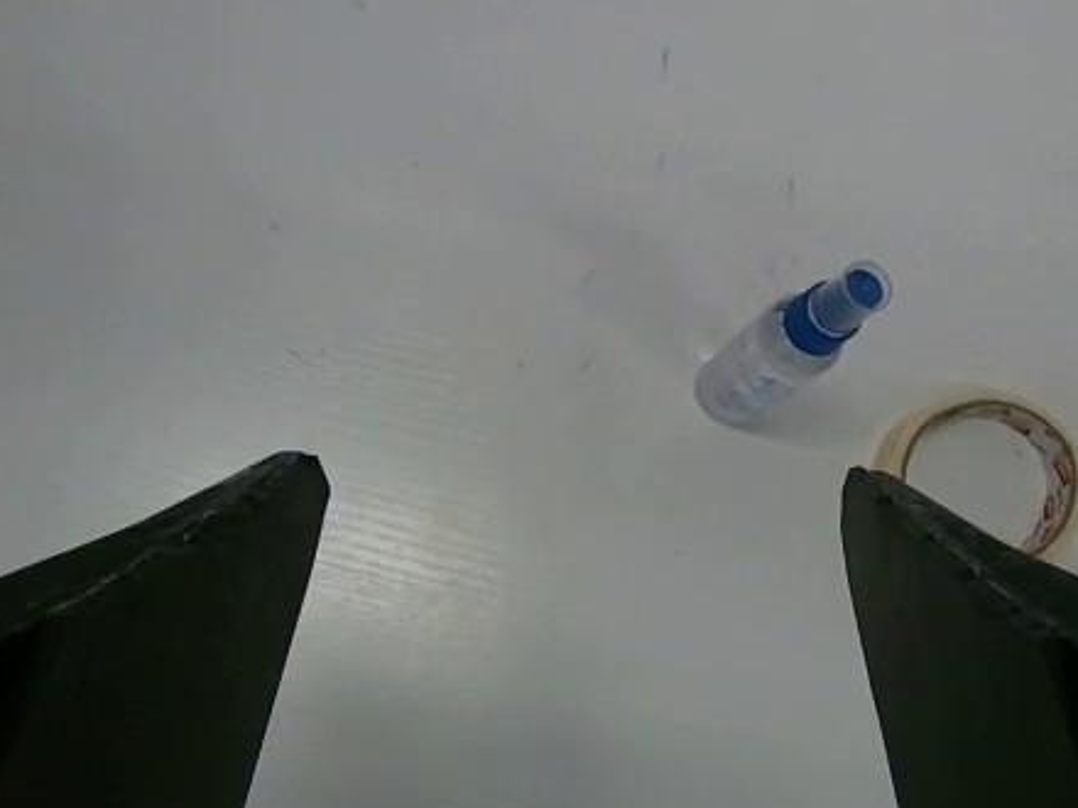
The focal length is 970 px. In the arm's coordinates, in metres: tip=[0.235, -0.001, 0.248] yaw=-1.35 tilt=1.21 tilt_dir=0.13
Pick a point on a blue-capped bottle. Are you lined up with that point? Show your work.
Blue-capped bottle: pixel (792, 344)
Spot straight below the gripper: (458, 606)
Gap right in the picture ≈ 0.102 m
Gap up in the picture ≈ 0.084 m
Picture right, in the arm's axes = (cos(yaw), sin(yaw)) = (cos(-1.35), sin(-1.35)) = (0.219, -0.976)
Picture up, in the arm's axes = (-sin(yaw), cos(yaw)) = (0.976, 0.219)
Move = gap right × picture right + gap up × picture up = 0.102 × (0.219, -0.976) + 0.084 × (0.976, 0.219) = (0.104, -0.081) m
Goal = tip + move = (0.235, -0.001) + (0.104, -0.081) = (0.339, -0.082) m
Distance to move = √(0.104² + (-0.081)²) = 0.132 m
Lined up (within 0.02 m)? 0.132 ≥ 0.02, so no
